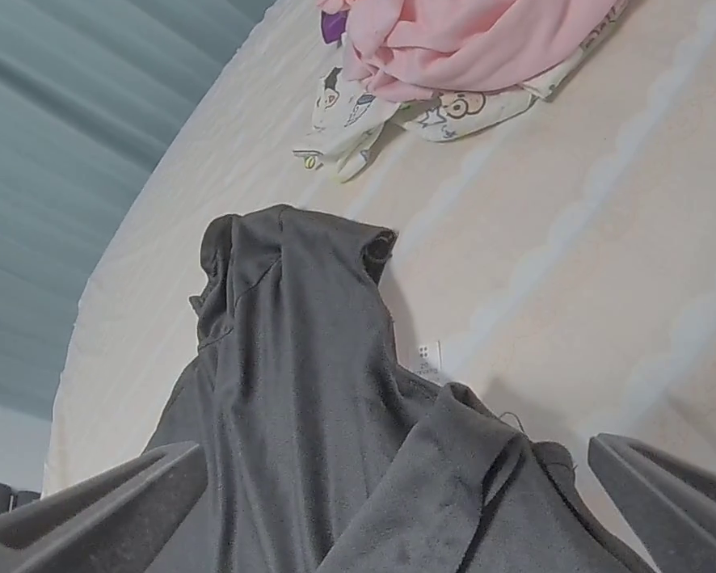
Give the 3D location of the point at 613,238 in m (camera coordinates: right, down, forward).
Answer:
(0.114, -0.020, 0.166)

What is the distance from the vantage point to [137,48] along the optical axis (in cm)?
122.5

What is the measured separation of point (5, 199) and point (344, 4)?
5.711 ft

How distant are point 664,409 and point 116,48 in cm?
166.9

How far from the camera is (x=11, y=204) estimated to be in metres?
1.379

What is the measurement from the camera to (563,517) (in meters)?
0.132

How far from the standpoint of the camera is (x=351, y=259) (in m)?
0.267

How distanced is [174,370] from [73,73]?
1356mm

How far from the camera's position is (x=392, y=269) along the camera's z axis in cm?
26.0

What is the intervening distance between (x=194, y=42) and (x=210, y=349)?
135.5 cm

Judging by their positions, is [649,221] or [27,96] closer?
[649,221]

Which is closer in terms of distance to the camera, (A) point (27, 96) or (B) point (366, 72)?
(B) point (366, 72)

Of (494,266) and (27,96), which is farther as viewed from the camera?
(27,96)

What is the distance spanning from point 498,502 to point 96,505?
0.466 ft

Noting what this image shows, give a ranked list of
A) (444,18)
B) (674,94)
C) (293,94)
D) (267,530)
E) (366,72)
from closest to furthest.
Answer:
(674,94) < (444,18) < (267,530) < (366,72) < (293,94)

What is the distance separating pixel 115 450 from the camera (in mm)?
521

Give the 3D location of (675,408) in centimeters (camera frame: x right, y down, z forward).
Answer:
(11.4, 4.7, 12.7)

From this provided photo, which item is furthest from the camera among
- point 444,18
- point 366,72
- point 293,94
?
point 293,94

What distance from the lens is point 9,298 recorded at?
1.608 meters

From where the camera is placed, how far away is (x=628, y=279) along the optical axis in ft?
0.512

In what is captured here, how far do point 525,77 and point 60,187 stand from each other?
176.7cm

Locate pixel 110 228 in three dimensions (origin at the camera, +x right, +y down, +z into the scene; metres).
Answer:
(-1.036, -0.222, 1.599)

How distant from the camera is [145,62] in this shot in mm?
1265
